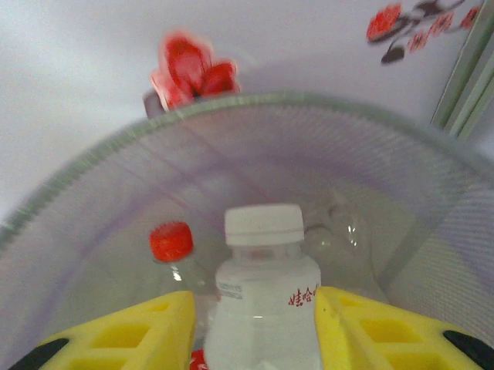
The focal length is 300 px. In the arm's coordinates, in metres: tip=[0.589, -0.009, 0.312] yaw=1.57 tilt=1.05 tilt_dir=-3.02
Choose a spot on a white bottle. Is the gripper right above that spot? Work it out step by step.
White bottle: pixel (263, 327)
Spot straight below the gripper: (271, 322)
Gap right in the image ~ -0.003 m
Gap up in the image ~ -0.002 m
Image right, in the arm's axes = (cos(yaw), sin(yaw)) = (cos(1.57), sin(1.57)) = (0.001, 1.000)
Image up, in the arm's axes = (-sin(yaw), cos(yaw)) = (-1.000, 0.001)
Move = gap right * image right + gap up * image up = -0.003 * (0.001, 1.000) + (-0.002) * (-1.000, 0.001) = (0.002, -0.003) m
New position = tip + move = (0.589, -0.009) + (0.002, -0.003) = (0.591, -0.012) m
Length of the move = sqrt(0.002**2 + (-0.003)**2) = 0.004 m
Lined up (within 0.02 m)? 0.004 < 0.02, so yes
